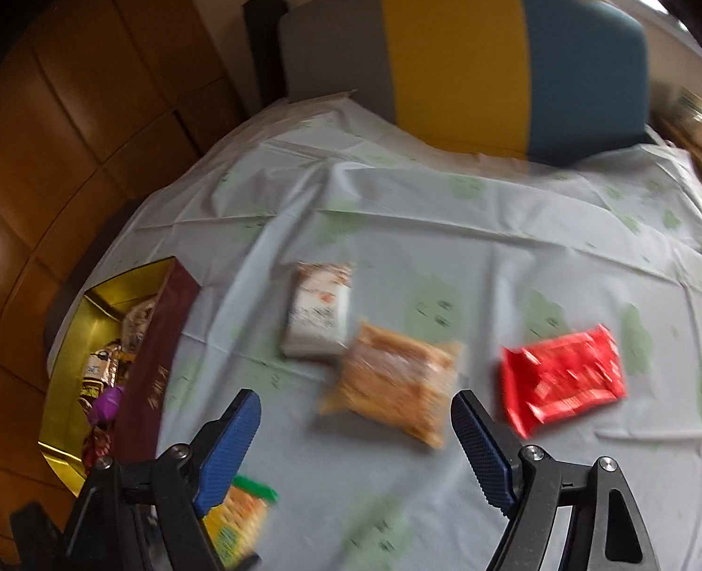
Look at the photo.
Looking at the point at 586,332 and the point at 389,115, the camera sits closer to the point at 586,332.
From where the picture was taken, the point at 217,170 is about 466 mm away.
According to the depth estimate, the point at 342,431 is 173 mm from the camera.
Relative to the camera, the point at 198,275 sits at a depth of 310 mm.
